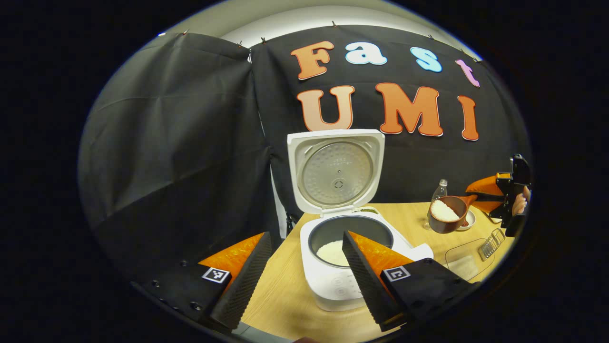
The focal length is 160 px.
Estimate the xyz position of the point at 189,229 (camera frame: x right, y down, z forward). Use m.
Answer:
(-0.480, 0.264, 0.463)

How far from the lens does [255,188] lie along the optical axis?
2.964ft

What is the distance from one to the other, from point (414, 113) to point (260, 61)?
1.09 m

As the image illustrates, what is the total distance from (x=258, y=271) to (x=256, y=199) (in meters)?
0.86

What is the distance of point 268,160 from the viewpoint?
40.79 inches

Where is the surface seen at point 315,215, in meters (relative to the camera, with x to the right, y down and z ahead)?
(0.053, 0.227, 0.703)

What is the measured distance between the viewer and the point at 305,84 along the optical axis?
755 mm

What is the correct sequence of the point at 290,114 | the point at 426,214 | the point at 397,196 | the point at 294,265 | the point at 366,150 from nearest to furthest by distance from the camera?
the point at 366,150 < the point at 294,265 < the point at 426,214 < the point at 397,196 < the point at 290,114

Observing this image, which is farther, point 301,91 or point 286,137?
point 286,137

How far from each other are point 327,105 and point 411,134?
47.5 cm

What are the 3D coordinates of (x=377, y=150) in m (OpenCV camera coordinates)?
(0.183, -0.067, 0.347)

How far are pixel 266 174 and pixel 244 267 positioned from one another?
960 mm

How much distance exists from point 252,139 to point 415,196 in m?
1.03

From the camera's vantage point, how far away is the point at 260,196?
952mm

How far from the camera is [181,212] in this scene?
436 millimetres

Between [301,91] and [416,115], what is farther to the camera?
[301,91]

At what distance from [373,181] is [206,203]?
662 mm

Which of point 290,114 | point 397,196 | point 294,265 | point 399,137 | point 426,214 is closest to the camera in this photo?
point 294,265

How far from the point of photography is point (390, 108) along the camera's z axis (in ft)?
1.95

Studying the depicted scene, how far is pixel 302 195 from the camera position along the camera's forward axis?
395mm

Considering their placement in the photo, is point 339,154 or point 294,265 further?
point 294,265

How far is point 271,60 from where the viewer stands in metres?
0.79

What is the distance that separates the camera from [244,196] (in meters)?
0.80
